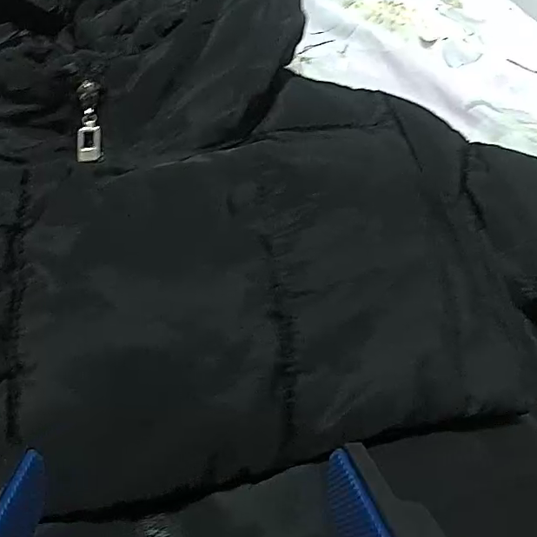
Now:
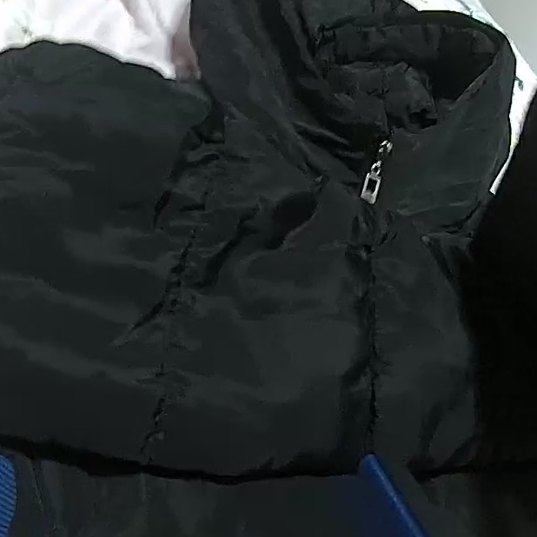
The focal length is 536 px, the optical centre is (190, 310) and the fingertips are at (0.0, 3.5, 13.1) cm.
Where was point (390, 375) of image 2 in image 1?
[36, 385]
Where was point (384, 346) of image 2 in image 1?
[28, 349]
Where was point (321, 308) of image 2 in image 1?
out of view
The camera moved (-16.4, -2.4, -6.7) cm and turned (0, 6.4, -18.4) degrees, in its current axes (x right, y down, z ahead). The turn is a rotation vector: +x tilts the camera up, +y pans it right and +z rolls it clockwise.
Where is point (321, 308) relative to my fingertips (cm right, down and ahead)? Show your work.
Same point in image 1: out of view, so can't triangulate
Depth by eye ≈ 22.7 cm
Right of the camera = (x - centre x) · depth / focal length = (321 - 190) · 22.7 / 536 = 5.5 cm
Down from the camera = (y - centre y) · depth / focal length = (308 - 310) · 22.7 / 536 = -0.1 cm
From the fingertips = (right, down, depth) - fingertips = (5.5, -0.1, 22.7) - (0.0, 3.5, 13.1) = (5.5, -3.6, 9.6) cm
Between the fingers? no
